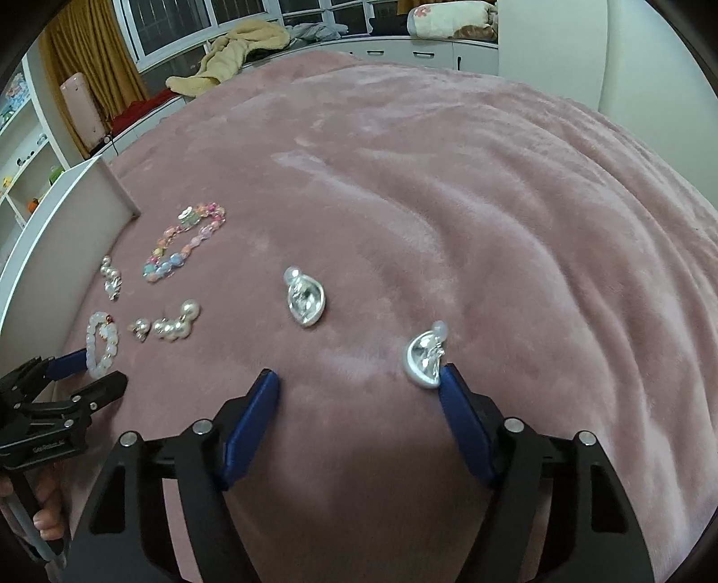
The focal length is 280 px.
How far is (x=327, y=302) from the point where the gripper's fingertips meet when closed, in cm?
3.9

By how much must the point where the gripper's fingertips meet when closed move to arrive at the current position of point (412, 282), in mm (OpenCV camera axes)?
(25, -44, 4)

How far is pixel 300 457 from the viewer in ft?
0.302

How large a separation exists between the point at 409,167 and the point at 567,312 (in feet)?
0.466

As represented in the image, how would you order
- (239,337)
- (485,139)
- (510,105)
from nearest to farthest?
(239,337), (485,139), (510,105)

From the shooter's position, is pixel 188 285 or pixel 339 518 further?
pixel 188 285

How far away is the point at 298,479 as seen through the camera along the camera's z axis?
0.284ft

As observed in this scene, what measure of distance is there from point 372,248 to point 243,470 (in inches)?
4.76

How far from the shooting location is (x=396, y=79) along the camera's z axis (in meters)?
0.348

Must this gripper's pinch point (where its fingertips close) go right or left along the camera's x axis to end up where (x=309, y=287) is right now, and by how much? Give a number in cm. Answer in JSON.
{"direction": "left", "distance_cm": 2.6}

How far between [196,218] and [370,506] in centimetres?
24.2

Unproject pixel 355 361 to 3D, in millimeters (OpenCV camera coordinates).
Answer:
(-2, 27, 116)

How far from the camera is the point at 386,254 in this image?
0.144 metres

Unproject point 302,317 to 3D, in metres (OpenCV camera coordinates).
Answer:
(-0.027, 0.009, 0.128)

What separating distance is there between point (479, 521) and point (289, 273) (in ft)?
0.479

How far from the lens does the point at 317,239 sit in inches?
6.24

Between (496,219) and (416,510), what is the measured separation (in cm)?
14.9

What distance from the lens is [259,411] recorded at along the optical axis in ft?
0.293

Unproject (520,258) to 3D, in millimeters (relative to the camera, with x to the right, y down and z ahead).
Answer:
(83, -21, 124)

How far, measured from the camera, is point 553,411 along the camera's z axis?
8.3 centimetres

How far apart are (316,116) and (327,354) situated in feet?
1.009

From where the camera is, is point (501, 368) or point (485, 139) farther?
point (485, 139)

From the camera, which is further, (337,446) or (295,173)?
(295,173)

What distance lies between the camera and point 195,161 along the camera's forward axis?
0.272 m

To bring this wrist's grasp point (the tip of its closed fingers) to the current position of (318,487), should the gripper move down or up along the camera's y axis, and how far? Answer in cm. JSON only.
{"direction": "down", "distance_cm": 3.3}

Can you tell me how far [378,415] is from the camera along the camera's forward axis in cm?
10.0

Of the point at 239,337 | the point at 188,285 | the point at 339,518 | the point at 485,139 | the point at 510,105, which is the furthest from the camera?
the point at 510,105
